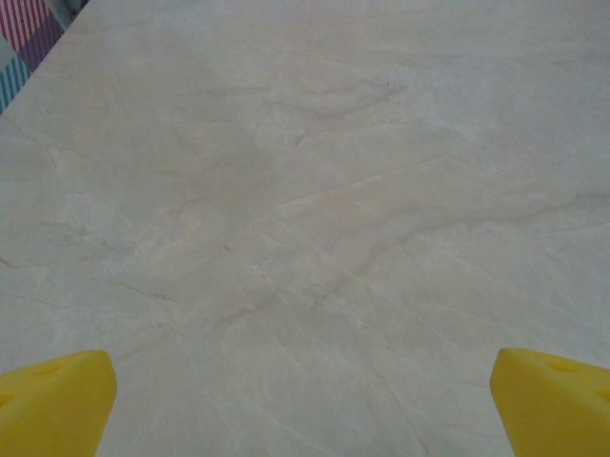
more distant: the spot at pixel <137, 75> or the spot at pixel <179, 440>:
spot at pixel <137, 75>
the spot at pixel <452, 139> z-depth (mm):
227
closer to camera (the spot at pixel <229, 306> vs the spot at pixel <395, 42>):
spot at pixel <229, 306>
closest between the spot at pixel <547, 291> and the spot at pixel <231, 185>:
spot at pixel <547, 291>
